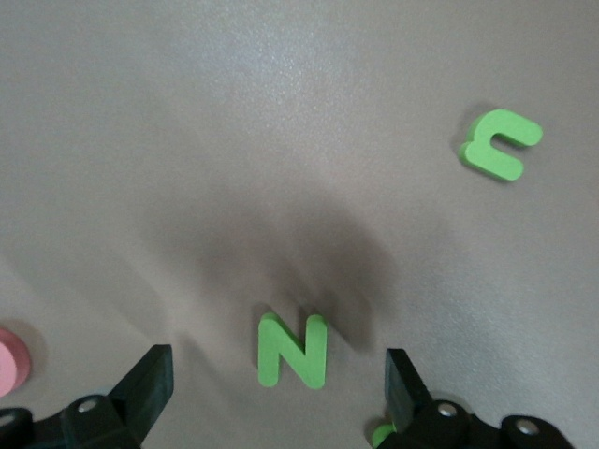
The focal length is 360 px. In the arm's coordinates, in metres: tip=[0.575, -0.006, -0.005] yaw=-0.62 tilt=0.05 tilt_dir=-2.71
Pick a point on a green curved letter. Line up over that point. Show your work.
Green curved letter: at (484, 133)
Where the gripper would land: (279, 365)
Offset right in the picture: about 0.083 m
Offset up in the picture: about 0.100 m
Picture right, in the arm's axes = (cos(yaw), sin(yaw)) = (cos(-0.62), sin(-0.62)) = (0.814, -0.581)
Picture up, in the arm's axes = (-sin(yaw), cos(yaw)) = (0.581, 0.814)
Move = offset right * picture right + offset up * picture up = 0.083 * (0.814, -0.581) + 0.100 * (0.581, 0.814) = (0.126, 0.033) m
New position = tip + move = (0.575, -0.006) + (0.126, 0.033) = (0.701, 0.027) m
Distance to move = sqrt(0.126^2 + 0.033^2) = 0.130 m
Lined up already (within 0.02 m)? 0.130 >= 0.02, so no
